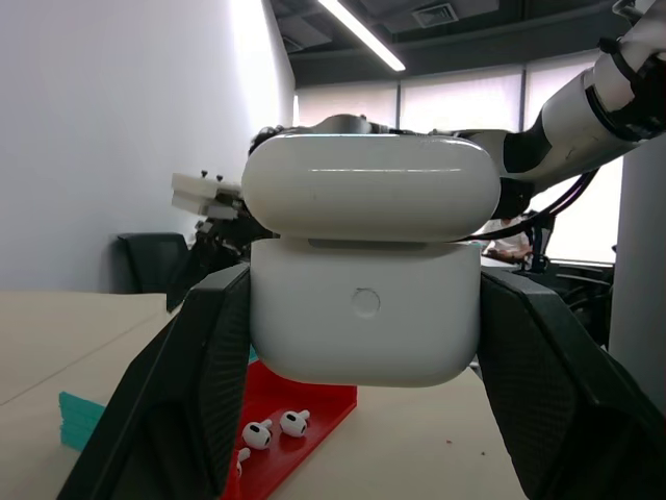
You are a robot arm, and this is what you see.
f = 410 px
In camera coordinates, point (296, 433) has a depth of 0.287 metres.
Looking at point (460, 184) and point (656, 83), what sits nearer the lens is point (460, 184).
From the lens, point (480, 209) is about 0.079 metres away.
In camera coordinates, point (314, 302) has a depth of 0.086 metres.
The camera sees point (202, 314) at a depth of 0.072 metres.
